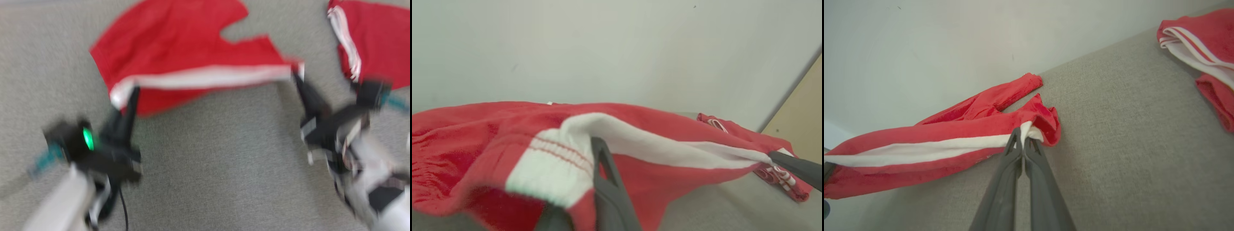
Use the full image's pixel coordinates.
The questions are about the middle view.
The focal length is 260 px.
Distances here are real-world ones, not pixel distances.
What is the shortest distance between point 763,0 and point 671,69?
0.340 m

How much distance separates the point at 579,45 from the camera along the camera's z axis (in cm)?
50.7

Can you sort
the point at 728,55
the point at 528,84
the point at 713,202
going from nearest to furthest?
the point at 713,202 < the point at 528,84 < the point at 728,55

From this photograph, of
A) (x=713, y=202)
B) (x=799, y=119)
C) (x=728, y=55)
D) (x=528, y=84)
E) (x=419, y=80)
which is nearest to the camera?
(x=713, y=202)

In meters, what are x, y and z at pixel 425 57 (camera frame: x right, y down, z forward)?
(-0.277, -0.085, 0.354)

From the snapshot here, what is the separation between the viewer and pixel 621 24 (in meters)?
0.545

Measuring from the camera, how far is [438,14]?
0.342m

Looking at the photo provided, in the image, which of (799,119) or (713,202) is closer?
(713,202)

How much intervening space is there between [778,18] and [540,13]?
782 millimetres

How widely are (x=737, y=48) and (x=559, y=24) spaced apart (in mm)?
602

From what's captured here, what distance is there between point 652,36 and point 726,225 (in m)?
0.438

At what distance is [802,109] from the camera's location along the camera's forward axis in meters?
1.239

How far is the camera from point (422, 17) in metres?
0.331

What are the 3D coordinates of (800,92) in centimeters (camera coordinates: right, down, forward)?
(80.3, -10.0, 124.8)

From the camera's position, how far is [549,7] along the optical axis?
435 millimetres

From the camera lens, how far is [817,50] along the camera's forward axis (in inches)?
47.74

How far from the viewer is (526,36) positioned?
43.5 centimetres

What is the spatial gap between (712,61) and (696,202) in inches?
23.29

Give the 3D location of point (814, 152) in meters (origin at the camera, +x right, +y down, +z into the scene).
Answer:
(0.837, 0.160, 1.189)

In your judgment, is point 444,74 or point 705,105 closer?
point 444,74

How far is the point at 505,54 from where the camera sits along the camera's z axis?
429 millimetres

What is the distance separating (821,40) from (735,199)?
1155mm
